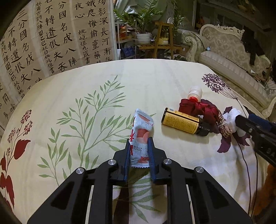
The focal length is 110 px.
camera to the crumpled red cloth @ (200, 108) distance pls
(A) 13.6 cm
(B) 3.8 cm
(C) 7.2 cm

A

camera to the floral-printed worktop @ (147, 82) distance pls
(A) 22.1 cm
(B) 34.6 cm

A

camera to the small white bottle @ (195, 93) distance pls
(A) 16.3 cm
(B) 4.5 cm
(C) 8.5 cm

A

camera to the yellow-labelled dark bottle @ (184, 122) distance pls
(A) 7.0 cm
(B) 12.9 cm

B

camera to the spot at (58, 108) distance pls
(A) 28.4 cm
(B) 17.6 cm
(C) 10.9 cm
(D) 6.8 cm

B

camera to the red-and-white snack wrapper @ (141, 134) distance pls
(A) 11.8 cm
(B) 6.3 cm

A

